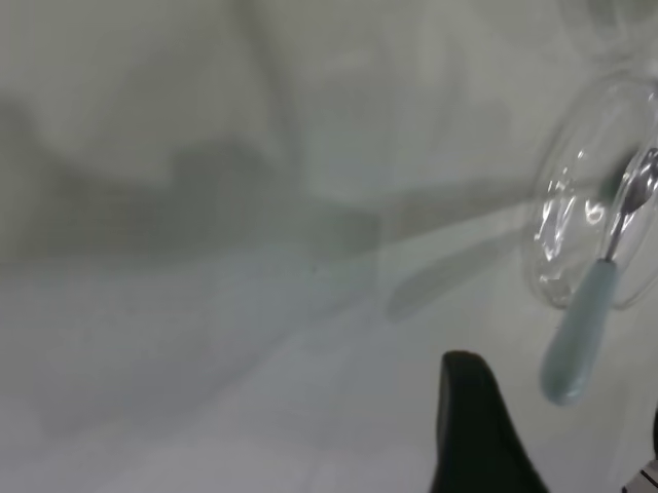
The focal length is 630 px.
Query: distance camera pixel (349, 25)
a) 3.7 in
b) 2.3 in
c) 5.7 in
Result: c
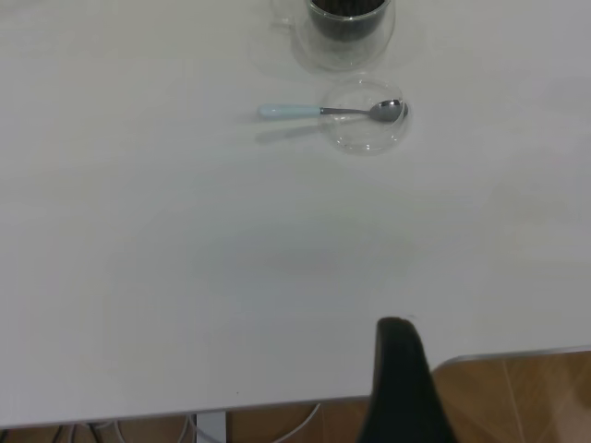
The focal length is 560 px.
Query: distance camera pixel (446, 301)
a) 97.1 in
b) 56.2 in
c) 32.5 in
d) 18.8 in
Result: d
